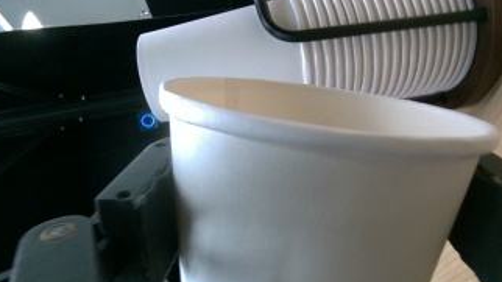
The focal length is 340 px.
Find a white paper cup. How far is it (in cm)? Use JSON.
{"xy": [323, 172], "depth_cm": 5.3}
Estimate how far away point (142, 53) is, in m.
0.183
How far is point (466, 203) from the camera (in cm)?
7.8
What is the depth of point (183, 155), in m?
0.065
